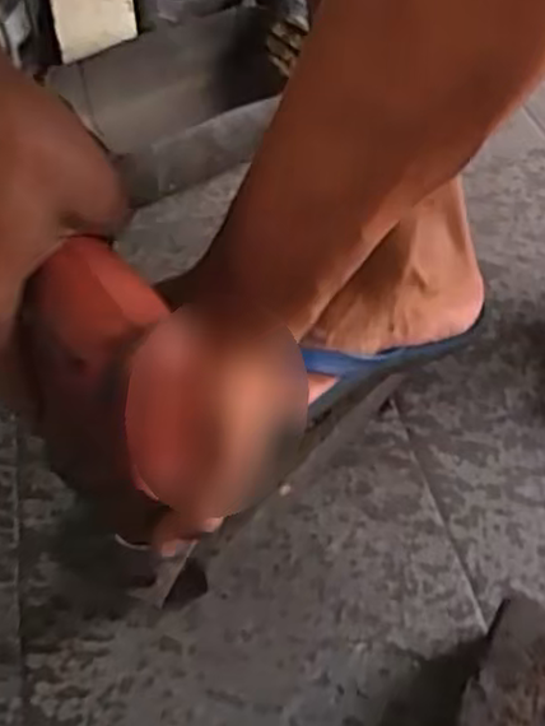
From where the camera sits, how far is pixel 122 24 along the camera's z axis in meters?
0.878

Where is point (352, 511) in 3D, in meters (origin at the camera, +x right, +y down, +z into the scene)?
(0.062, 0.104, 0.667)

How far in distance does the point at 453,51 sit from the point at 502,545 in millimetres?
445

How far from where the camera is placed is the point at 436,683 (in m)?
0.600

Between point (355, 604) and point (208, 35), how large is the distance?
25.47 inches

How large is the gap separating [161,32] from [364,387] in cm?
51.1

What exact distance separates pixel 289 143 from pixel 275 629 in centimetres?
38.0

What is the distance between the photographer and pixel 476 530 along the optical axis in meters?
0.658

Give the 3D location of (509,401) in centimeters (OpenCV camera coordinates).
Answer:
(20.3, 2.9, 72.3)

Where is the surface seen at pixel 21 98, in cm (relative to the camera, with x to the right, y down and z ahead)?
(-9.6, -10.2, 31.7)

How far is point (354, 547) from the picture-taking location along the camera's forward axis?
2.145 ft

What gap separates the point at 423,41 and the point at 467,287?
0.381 metres

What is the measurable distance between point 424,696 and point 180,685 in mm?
157

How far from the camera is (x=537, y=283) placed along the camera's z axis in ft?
2.592

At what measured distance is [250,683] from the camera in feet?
1.980

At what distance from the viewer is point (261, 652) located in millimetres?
614

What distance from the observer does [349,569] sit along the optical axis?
2.116ft

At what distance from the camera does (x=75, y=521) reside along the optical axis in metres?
0.672
